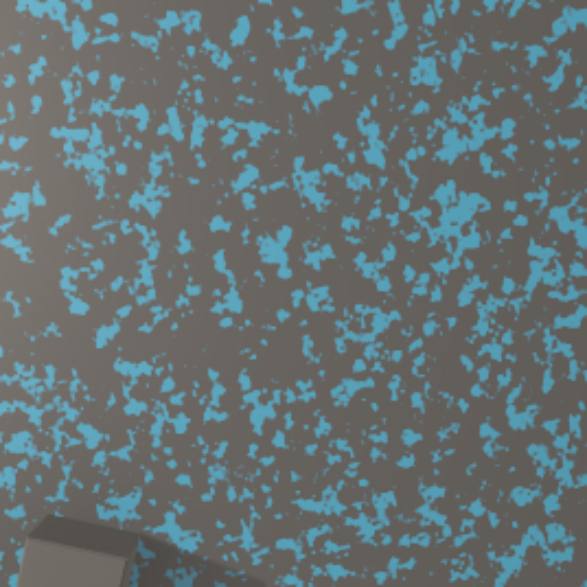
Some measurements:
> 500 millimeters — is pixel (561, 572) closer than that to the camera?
yep
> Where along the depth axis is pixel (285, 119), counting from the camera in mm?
276 millimeters
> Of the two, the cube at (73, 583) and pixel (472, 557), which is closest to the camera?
the cube at (73, 583)
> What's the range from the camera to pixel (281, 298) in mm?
274 millimeters
